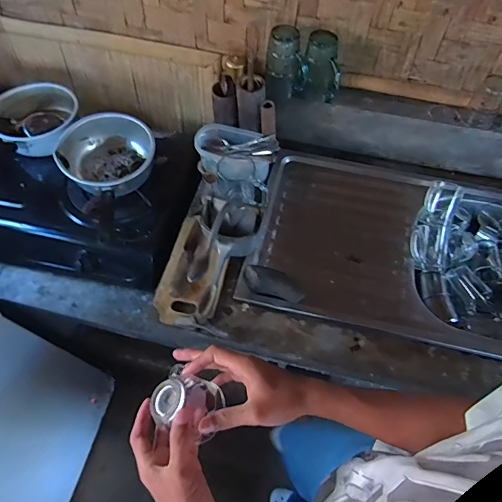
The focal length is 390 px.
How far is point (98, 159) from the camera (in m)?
0.800
